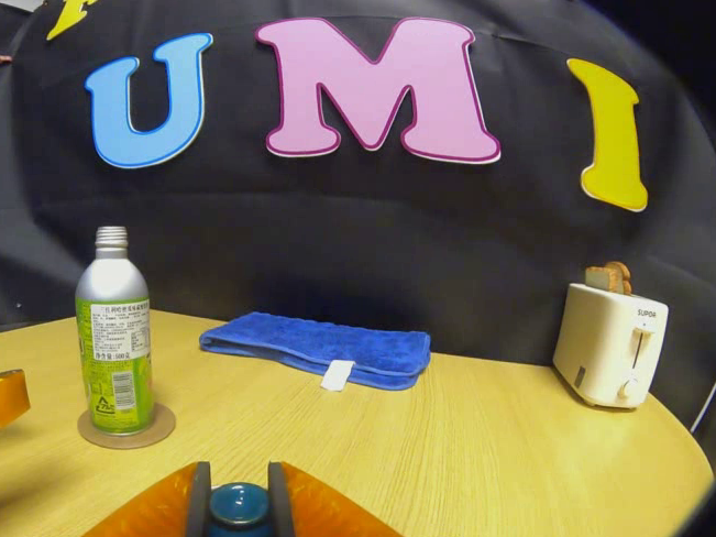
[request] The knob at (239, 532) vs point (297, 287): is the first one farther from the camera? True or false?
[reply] false
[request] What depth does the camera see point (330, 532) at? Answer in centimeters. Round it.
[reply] 8
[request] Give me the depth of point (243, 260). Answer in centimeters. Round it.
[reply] 66
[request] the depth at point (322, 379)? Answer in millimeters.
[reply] 484
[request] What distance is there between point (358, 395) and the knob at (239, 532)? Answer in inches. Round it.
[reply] 14
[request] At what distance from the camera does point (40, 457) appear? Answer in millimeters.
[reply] 161
